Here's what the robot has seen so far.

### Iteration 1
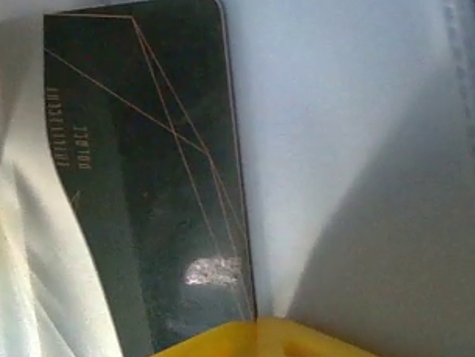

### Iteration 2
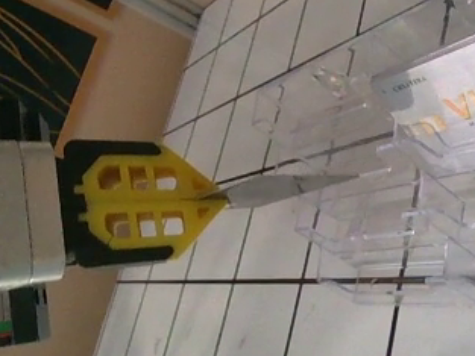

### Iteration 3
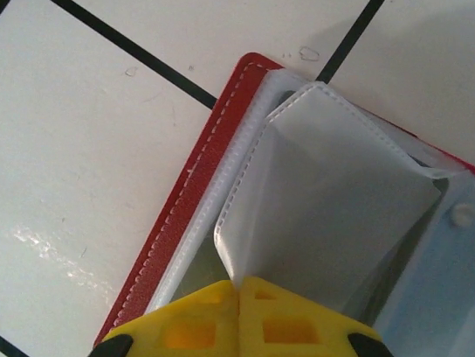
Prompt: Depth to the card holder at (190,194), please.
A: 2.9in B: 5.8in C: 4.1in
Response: C

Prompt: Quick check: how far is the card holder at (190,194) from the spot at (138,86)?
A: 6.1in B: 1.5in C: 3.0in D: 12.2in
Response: B

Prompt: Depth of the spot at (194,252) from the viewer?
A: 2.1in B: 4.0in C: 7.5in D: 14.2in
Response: B

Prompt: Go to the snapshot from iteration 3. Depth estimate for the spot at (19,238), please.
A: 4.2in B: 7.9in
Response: A

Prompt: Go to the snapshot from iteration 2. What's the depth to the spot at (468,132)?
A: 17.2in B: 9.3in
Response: B

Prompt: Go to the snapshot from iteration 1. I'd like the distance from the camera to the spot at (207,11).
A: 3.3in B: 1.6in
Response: A

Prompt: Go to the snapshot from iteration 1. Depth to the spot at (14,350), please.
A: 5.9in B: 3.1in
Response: A

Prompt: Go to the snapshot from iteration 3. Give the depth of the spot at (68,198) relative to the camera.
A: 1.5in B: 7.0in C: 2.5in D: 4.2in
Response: D

